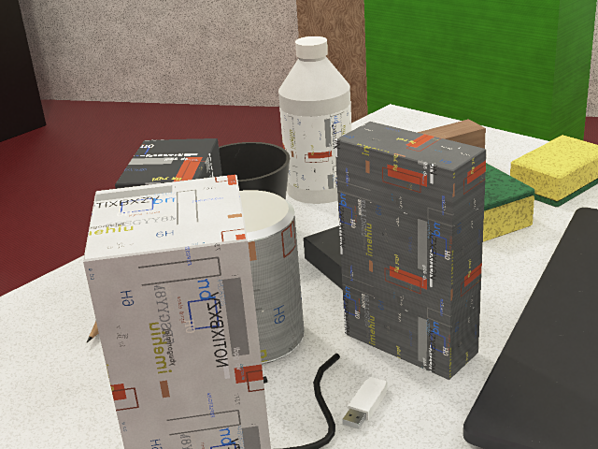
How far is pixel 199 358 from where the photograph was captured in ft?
1.316

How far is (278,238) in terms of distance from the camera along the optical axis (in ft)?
1.884

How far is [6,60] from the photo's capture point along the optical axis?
3564mm

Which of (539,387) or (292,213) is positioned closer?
(539,387)

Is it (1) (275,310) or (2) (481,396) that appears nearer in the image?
(2) (481,396)

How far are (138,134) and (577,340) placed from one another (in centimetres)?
319.1

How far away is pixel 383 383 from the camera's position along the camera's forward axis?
1.892 feet

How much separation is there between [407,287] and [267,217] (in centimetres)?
10.7

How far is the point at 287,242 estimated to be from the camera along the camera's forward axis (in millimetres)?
583

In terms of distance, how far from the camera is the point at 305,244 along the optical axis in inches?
28.97

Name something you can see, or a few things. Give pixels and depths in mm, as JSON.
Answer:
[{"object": "bottle", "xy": [313, 122], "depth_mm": 798}, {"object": "box", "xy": [411, 244], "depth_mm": 558}]

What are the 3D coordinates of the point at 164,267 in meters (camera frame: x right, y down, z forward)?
(-0.060, 0.019, 0.376)

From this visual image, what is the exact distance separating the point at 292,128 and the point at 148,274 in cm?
45.3

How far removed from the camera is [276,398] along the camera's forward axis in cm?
58.2

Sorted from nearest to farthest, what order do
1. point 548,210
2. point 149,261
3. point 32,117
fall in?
point 149,261, point 548,210, point 32,117

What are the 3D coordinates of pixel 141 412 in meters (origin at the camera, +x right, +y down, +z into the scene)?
(-0.077, 0.091, 0.411)

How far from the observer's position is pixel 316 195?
2.739 ft

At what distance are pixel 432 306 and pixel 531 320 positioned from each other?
0.099 m
